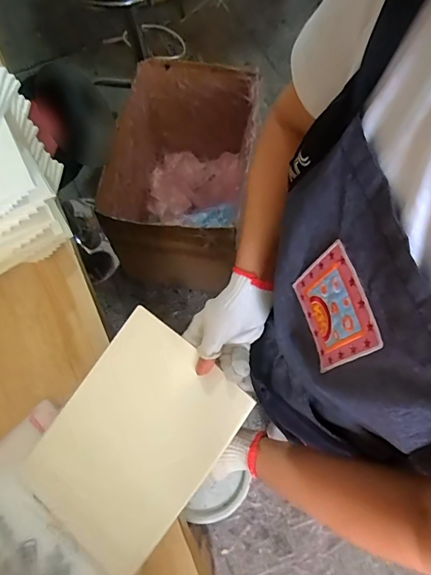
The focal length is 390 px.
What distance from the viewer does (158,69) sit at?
1218 millimetres

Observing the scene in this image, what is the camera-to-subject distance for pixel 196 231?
3.435 ft

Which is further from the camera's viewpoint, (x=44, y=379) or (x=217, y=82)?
(x=217, y=82)

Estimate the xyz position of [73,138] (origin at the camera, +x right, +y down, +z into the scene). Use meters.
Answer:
(-0.552, -0.575, 1.522)

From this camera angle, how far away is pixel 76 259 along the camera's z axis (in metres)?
0.592

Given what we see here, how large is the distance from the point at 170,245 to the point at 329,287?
86.9 centimetres

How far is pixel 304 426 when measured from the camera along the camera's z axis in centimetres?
52.2

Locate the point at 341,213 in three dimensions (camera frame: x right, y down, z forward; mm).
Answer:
(87, -52, 272)

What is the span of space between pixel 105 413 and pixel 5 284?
0.823ft

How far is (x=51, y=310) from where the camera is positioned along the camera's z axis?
578mm

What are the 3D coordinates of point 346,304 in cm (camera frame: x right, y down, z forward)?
(9.4, 1.2, 28.3)

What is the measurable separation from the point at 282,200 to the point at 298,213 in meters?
0.133

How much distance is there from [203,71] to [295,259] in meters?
1.105

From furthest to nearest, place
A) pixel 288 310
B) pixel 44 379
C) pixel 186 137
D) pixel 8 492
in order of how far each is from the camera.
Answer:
1. pixel 186 137
2. pixel 44 379
3. pixel 8 492
4. pixel 288 310

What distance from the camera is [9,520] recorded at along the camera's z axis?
46.7 cm

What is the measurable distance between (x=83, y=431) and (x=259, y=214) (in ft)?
1.116

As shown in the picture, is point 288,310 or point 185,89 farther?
point 185,89

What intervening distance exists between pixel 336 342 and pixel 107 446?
0.330m

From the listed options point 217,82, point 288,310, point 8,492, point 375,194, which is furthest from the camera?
point 217,82

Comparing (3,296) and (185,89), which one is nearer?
(3,296)

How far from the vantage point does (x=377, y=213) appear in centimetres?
24.4

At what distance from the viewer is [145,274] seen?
1422 mm

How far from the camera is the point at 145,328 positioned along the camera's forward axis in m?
0.483
